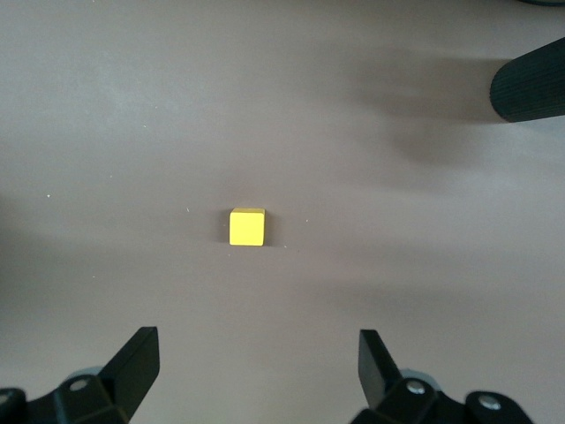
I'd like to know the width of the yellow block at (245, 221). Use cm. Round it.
5cm
